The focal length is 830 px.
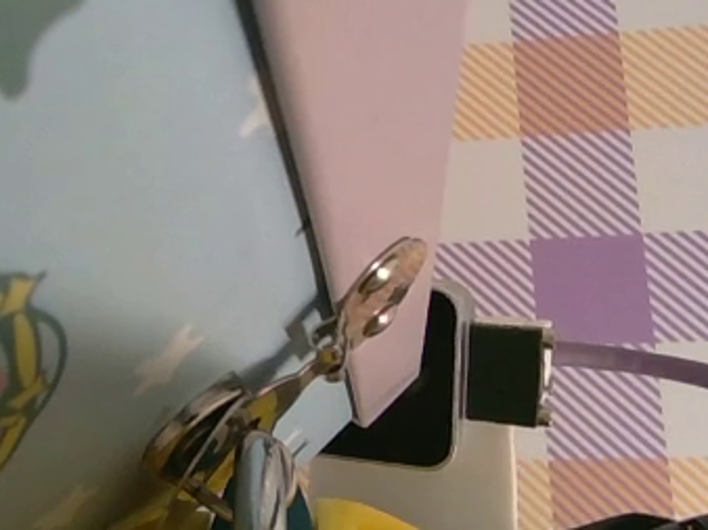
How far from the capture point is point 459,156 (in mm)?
716

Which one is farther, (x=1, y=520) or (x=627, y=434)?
(x=627, y=434)

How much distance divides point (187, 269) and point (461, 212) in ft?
2.14

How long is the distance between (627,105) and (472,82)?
0.13 metres

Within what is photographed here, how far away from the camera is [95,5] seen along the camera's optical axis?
0.135 feet

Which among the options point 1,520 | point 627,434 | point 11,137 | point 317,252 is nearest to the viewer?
point 11,137

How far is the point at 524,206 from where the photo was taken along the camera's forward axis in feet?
2.31

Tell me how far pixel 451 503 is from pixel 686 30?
63.8 centimetres

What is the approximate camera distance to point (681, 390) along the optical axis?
670 mm

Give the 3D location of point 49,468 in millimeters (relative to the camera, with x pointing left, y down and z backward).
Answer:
(24, 16, -63)

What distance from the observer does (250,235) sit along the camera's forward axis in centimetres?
6.8

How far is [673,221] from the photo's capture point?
27.38 inches

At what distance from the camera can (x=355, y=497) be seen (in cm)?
20.3

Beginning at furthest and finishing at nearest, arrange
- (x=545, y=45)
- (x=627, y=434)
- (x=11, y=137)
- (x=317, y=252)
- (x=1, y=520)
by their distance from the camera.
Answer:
(x=545, y=45)
(x=627, y=434)
(x=317, y=252)
(x=1, y=520)
(x=11, y=137)

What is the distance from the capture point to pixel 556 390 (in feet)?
2.22

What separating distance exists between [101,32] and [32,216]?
11 millimetres

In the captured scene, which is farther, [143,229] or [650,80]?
[650,80]

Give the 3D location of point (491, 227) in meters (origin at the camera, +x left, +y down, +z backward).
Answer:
(-0.112, -0.032, -0.703)

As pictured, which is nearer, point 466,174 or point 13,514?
point 13,514

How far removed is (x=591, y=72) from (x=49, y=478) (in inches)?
28.34

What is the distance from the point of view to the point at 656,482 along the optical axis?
25.92 inches

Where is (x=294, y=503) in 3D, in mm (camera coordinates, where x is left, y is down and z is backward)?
(6, 22, -76)

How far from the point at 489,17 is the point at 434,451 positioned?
615mm
